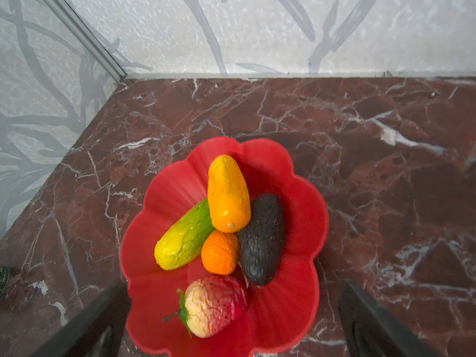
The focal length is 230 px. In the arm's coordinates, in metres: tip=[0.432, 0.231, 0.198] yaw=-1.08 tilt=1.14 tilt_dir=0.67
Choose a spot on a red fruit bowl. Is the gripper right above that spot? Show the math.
Red fruit bowl: at (276, 322)
Spot straight below the gripper: (289, 317)
Error right in the picture ≈ -0.014 m
Error up in the picture ≈ -0.003 m
Picture right, in the arm's axes = (cos(yaw), sin(yaw)) = (cos(-1.08), sin(-1.08)) = (0.471, -0.882)
Picture up, in the arm's axes = (-sin(yaw), cos(yaw)) = (0.882, 0.471)
Move = error right × picture right + error up × picture up = -0.014 × (0.471, -0.882) + (-0.003) × (0.882, 0.471) = (-0.009, 0.011) m
Goal = tip + move = (0.432, 0.231) + (-0.009, 0.011) = (0.423, 0.242) m
Length of the move = √((-0.009)² + 0.011²) = 0.014 m
Lined up (within 0.02 m)? 0.014 < 0.02, so yes
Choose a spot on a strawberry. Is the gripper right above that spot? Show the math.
Strawberry: at (213, 299)
Spot straight below the gripper: (289, 317)
Error right in the picture ≈ -0.069 m
Error up in the picture ≈ 0.017 m
Picture right, in the arm's axes = (cos(yaw), sin(yaw)) = (cos(-1.08), sin(-1.08)) = (0.471, -0.882)
Picture up, in the arm's axes = (-sin(yaw), cos(yaw)) = (0.882, 0.471)
Move = error right × picture right + error up × picture up = -0.069 × (0.471, -0.882) + 0.017 × (0.882, 0.471) = (-0.018, 0.069) m
Goal = tip + move = (0.432, 0.231) + (-0.018, 0.069) = (0.414, 0.300) m
Length of the move = √((-0.018)² + 0.069²) = 0.071 m
Lined up (within 0.02 m)? 0.071 ≥ 0.02, so no
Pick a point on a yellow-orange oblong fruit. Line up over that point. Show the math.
Yellow-orange oblong fruit: at (229, 201)
Spot straight below the gripper: (289, 317)
Error right in the picture ≈ -0.038 m
Error up in the picture ≈ 0.094 m
Picture right, in the arm's axes = (cos(yaw), sin(yaw)) = (cos(-1.08), sin(-1.08)) = (0.471, -0.882)
Picture up, in the arm's axes = (-sin(yaw), cos(yaw)) = (0.882, 0.471)
Move = error right × picture right + error up × picture up = -0.038 × (0.471, -0.882) + 0.094 × (0.882, 0.471) = (0.065, 0.078) m
Goal = tip + move = (0.432, 0.231) + (0.065, 0.078) = (0.497, 0.309) m
Length of the move = √(0.065² + 0.078²) = 0.102 m
Lined up before moving (within 0.02 m)? 0.102 ≥ 0.02, so no
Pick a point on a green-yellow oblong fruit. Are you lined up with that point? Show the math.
Green-yellow oblong fruit: at (180, 246)
Spot straight below the gripper: (289, 317)
Error right in the picture ≈ -0.118 m
Error up in the picture ≈ 0.072 m
Picture right, in the arm's axes = (cos(yaw), sin(yaw)) = (cos(-1.08), sin(-1.08)) = (0.471, -0.882)
Picture up, in the arm's axes = (-sin(yaw), cos(yaw)) = (0.882, 0.471)
Move = error right × picture right + error up × picture up = -0.118 × (0.471, -0.882) + 0.072 × (0.882, 0.471) = (0.008, 0.138) m
Goal = tip + move = (0.432, 0.231) + (0.008, 0.138) = (0.440, 0.369) m
Length of the move = √(0.008² + 0.138²) = 0.138 m
Lined up (within 0.02 m)? 0.138 ≥ 0.02, so no
